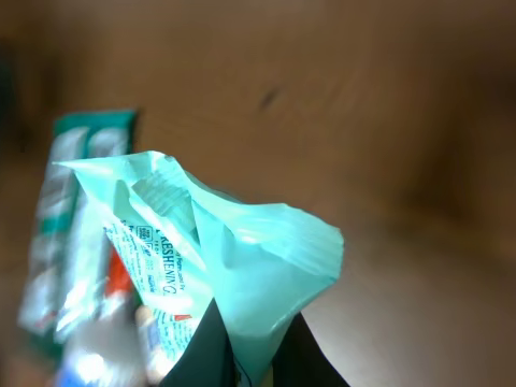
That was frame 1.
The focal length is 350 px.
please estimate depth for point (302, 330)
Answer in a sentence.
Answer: The camera is 7.0 cm from point (302, 330).
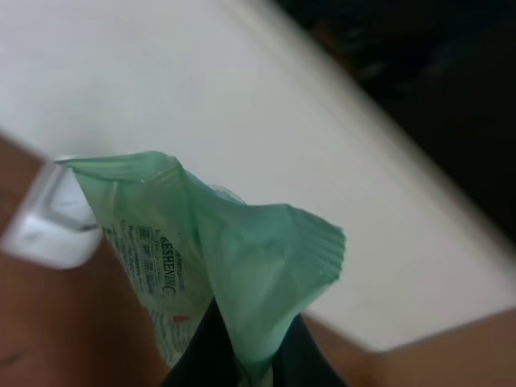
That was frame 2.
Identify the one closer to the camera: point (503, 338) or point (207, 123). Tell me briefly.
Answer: Going with point (207, 123).
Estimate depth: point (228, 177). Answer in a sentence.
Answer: That's 52.6 cm.
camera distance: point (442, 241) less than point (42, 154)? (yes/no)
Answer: No.
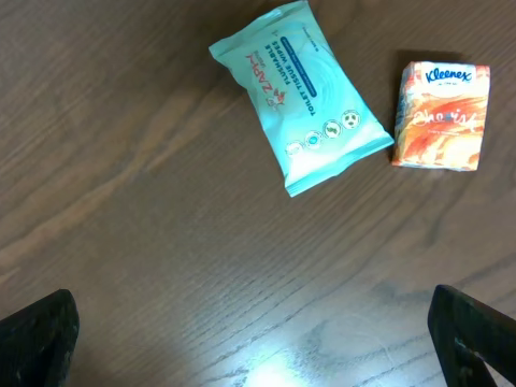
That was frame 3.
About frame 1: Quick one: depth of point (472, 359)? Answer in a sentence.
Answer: I'd estimate 22.7 cm.
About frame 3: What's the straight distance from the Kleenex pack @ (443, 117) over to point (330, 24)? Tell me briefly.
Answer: About 11.3 cm, straight-line.
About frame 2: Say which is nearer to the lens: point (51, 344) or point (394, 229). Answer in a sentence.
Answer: Point (51, 344) is in front.
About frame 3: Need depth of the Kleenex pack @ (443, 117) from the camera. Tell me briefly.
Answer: Depth: 24.3 cm.
